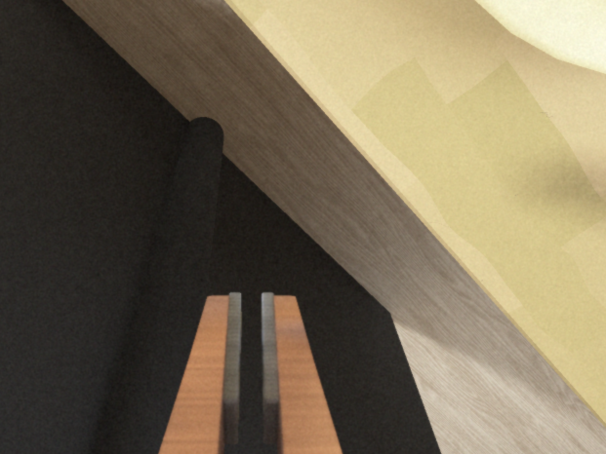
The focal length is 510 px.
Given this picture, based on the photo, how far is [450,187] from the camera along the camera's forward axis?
0.745 feet

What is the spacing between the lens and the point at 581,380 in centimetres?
29.8

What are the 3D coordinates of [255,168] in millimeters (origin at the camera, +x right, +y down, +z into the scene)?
(-113, -139, 1197)

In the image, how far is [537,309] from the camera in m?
0.27

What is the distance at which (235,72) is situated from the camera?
3.545 feet

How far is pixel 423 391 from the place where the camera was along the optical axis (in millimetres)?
1641

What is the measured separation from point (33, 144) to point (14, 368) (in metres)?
0.32

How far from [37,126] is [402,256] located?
3.165ft

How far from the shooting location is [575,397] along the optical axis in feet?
5.63

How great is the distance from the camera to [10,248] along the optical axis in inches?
18.89

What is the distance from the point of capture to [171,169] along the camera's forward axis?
891mm

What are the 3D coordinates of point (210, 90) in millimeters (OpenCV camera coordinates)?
(-200, -296, 1094)

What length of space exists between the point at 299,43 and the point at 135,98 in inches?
33.48

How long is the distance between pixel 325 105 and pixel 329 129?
980mm

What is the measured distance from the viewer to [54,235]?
0.54 m

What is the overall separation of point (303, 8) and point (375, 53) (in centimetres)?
3.2

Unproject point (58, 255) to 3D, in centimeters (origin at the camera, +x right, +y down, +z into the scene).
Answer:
(-25.9, 3.0, 52.7)
